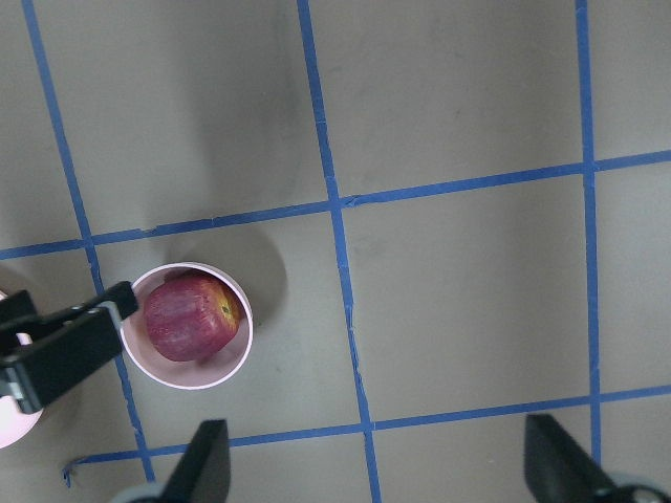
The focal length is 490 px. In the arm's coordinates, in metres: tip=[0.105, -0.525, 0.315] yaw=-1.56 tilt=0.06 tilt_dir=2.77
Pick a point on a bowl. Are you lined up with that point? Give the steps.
Bowl: pixel (199, 374)
Going straight down, the gripper lands at: (360, 258)
Offset right in the picture ~ -0.155 m
Offset up in the picture ~ -0.102 m
Picture right, in the arm's axes = (cos(yaw), sin(yaw)) = (cos(-1.56), sin(-1.56)) = (0.011, -1.000)
Picture up, in the arm's axes = (-sin(yaw), cos(yaw)) = (1.000, 0.011)
Move = offset right * picture right + offset up * picture up = -0.155 * (0.011, -1.000) + (-0.102) * (1.000, 0.011) = (-0.104, 0.154) m
New position = tip + move = (0.105, -0.525) + (-0.104, 0.154) = (0.001, -0.371) m
Length of the move = sqrt((-0.104)**2 + 0.154**2) = 0.186 m
Lined up (within 0.02 m)? 0.186 >= 0.02, so no
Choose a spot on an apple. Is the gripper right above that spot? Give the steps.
Apple: pixel (192, 313)
Going straight down, the gripper lands at: (360, 258)
Offset right in the picture ~ -0.147 m
Offset up in the picture ~ -0.033 m
Picture right, in the arm's axes = (cos(yaw), sin(yaw)) = (cos(-1.56), sin(-1.56)) = (0.011, -1.000)
Picture up, in the arm's axes = (-sin(yaw), cos(yaw)) = (1.000, 0.011)
Move = offset right * picture right + offset up * picture up = -0.147 * (0.011, -1.000) + (-0.033) * (1.000, 0.011) = (-0.035, 0.147) m
New position = tip + move = (0.105, -0.525) + (-0.035, 0.147) = (0.070, -0.378) m
Length of the move = sqrt((-0.035)**2 + 0.147**2) = 0.151 m
Lined up (within 0.02 m)? 0.151 >= 0.02, so no
